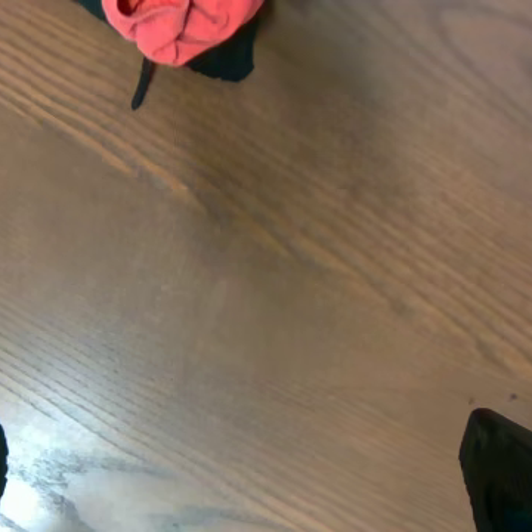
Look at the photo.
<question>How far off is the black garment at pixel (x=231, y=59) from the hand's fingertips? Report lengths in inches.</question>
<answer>13.3 in</answer>
